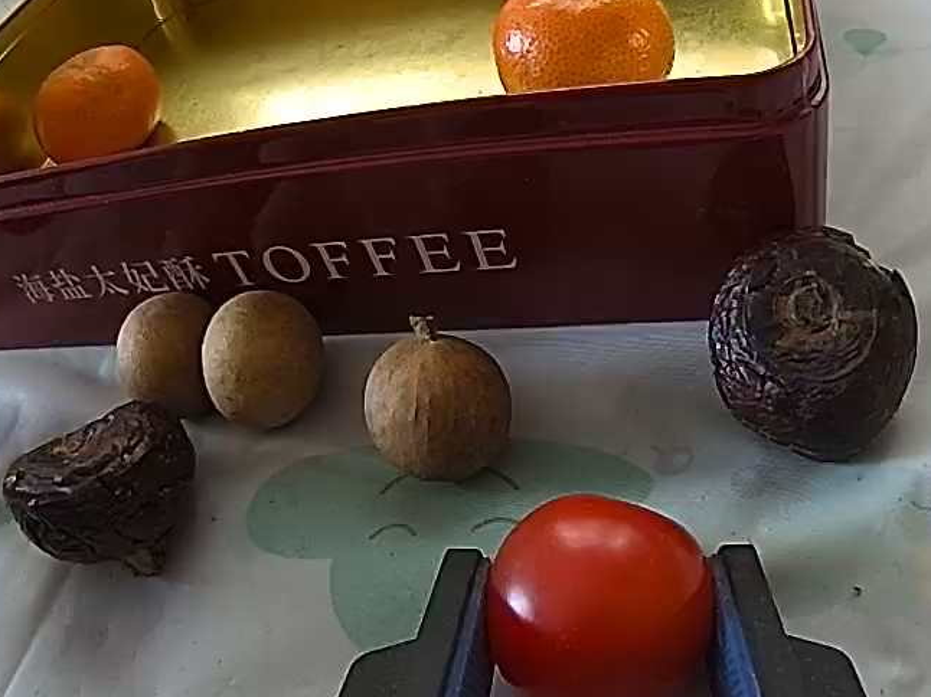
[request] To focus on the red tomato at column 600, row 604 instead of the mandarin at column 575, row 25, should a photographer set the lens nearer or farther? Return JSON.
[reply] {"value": "nearer"}
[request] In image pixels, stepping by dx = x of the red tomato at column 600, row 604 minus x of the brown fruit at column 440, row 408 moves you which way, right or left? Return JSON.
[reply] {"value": "right"}
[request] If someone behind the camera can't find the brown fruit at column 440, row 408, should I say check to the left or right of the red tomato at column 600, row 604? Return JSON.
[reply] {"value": "left"}
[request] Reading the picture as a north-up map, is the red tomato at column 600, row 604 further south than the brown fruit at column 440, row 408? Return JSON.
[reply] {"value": "yes"}
